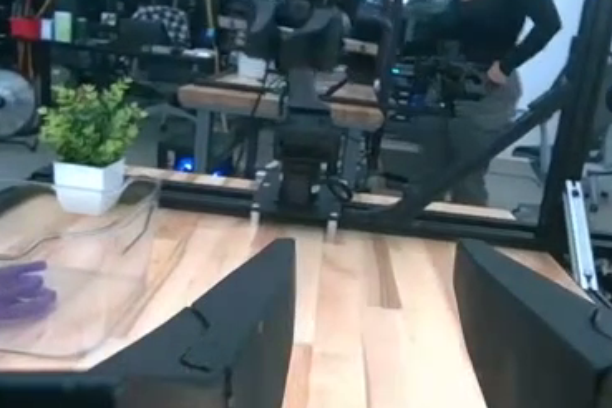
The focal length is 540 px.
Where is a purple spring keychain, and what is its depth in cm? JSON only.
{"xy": [15, 297], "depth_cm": 47.1}
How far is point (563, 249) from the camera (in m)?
0.765
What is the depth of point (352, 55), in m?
0.556
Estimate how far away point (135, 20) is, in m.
3.601
